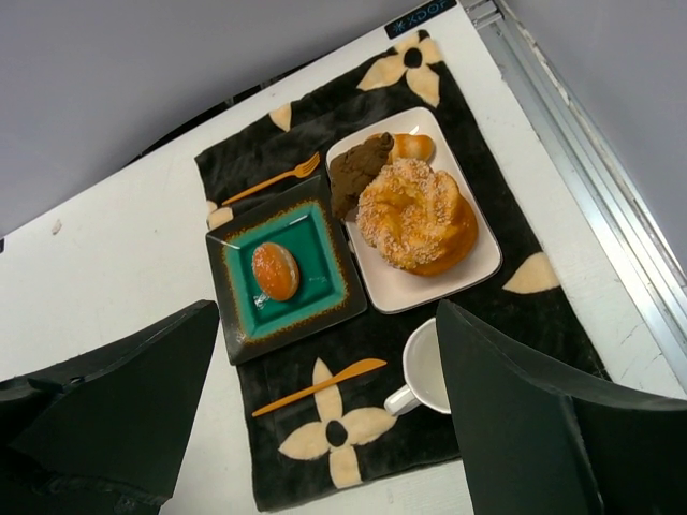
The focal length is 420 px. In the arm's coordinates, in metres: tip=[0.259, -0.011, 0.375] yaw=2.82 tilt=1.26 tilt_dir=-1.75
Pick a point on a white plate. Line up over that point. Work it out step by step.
White plate: pixel (397, 290)
Spot straight below the gripper: (460, 379)
Gap right in the picture ≈ -0.064 m
Gap up in the picture ≈ 0.103 m
Picture right, in the arm's axes = (cos(yaw), sin(yaw)) = (cos(2.82), sin(2.82)) = (-0.949, 0.316)
Picture up, in the arm's axes = (-sin(yaw), cos(yaw)) = (-0.316, -0.949)
Move = gap right · picture right + gap up · picture up = -0.064 · (-0.949, 0.316) + 0.103 · (-0.316, -0.949) = (0.028, -0.118) m
Target = tip + move = (0.259, -0.011) + (0.028, -0.118) = (0.287, -0.129) m
Length of the move = √(0.028² + (-0.118)²) = 0.121 m
Lined up before moving (within 0.02 m)? 0.121 ≥ 0.02, so no
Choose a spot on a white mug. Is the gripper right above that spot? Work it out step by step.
White mug: pixel (425, 386)
Spot straight below the gripper: (460, 379)
Gap right in the picture ≈ -0.020 m
Gap up in the picture ≈ -0.012 m
Picture right, in the arm's axes = (cos(yaw), sin(yaw)) = (cos(2.82), sin(2.82)) = (-0.949, 0.316)
Picture up, in the arm's axes = (-sin(yaw), cos(yaw)) = (-0.316, -0.949)
Move = gap right · picture right + gap up · picture up = -0.020 · (-0.949, 0.316) + (-0.012) · (-0.316, -0.949) = (0.023, 0.005) m
Target = tip + move = (0.259, -0.011) + (0.023, 0.005) = (0.282, -0.006) m
Length of the move = √(0.023² + 0.005²) = 0.024 m
Lined up (within 0.02 m)? 0.024 ≥ 0.02, so no
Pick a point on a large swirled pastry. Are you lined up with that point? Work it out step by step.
Large swirled pastry: pixel (415, 217)
Spot straight below the gripper: (460, 379)
Gap right in the picture ≈ -0.026 m
Gap up in the picture ≈ 0.165 m
Picture right, in the arm's axes = (cos(yaw), sin(yaw)) = (cos(2.82), sin(2.82)) = (-0.949, 0.316)
Picture up, in the arm's axes = (-sin(yaw), cos(yaw)) = (-0.316, -0.949)
Move = gap right · picture right + gap up · picture up = -0.026 · (-0.949, 0.316) + 0.165 · (-0.316, -0.949) = (-0.027, -0.165) m
Target = tip + move = (0.259, -0.011) + (-0.027, -0.165) = (0.232, -0.176) m
Length of the move = √((-0.027)² + (-0.165)²) = 0.167 m
Lined up (within 0.02 m)? 0.167 ≥ 0.02, so no
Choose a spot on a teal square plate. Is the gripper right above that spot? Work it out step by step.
Teal square plate: pixel (261, 324)
Spot straight below the gripper: (460, 379)
Gap right in the picture ≈ -0.255 m
Gap up in the picture ≈ 0.075 m
Picture right, in the arm's axes = (cos(yaw), sin(yaw)) = (cos(2.82), sin(2.82)) = (-0.949, 0.316)
Picture up, in the arm's axes = (-sin(yaw), cos(yaw)) = (-0.316, -0.949)
Move = gap right · picture right + gap up · picture up = -0.255 · (-0.949, 0.316) + 0.075 · (-0.316, -0.949) = (0.218, -0.152) m
Target = tip + move = (0.259, -0.011) + (0.218, -0.152) = (0.477, -0.163) m
Length of the move = √(0.218² + (-0.152)²) = 0.266 m
Lined up (within 0.02 m)? 0.266 ≥ 0.02, so no
